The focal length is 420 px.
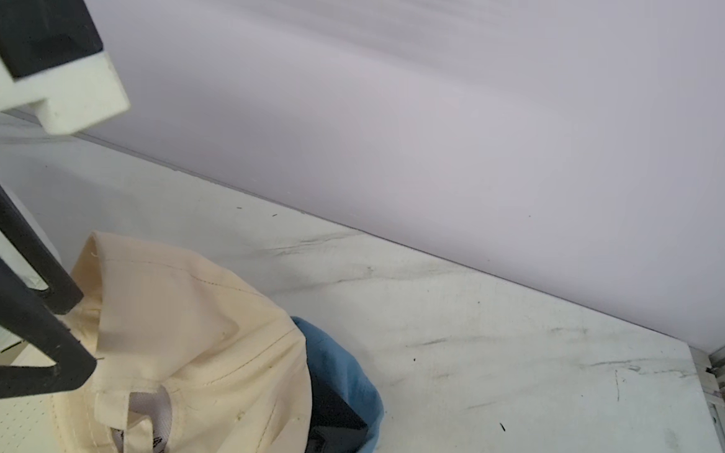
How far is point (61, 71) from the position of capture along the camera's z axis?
0.448 ft

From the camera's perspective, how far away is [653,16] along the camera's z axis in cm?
34.9

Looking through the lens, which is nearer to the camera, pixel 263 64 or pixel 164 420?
pixel 164 420

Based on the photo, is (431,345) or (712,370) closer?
(431,345)

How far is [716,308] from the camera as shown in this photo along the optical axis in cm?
50.9

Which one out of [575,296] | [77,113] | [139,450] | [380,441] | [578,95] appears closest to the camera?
[77,113]

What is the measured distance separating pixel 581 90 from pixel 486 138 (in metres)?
0.09

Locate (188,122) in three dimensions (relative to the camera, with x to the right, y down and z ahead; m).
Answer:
(-0.214, -0.117, 0.505)

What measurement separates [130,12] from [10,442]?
0.39 meters

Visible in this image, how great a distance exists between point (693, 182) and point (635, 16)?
0.553 ft

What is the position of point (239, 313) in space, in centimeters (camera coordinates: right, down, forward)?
(-9.0, 5.9, 29.2)

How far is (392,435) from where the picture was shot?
36.8cm

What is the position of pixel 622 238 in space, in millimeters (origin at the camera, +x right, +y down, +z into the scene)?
(281, 14, 477)

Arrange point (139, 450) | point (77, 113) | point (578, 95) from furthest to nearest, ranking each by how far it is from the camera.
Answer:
point (578, 95) → point (139, 450) → point (77, 113)

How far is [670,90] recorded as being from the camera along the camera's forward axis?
38.0 cm

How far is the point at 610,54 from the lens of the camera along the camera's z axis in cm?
37.1

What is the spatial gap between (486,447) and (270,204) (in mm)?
346

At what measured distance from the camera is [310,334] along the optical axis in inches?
14.25

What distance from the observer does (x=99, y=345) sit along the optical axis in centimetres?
21.4

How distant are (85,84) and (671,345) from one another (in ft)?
2.06

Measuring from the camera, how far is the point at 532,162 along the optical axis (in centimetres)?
44.5

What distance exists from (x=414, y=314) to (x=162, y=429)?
282 millimetres

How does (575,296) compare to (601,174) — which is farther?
(575,296)
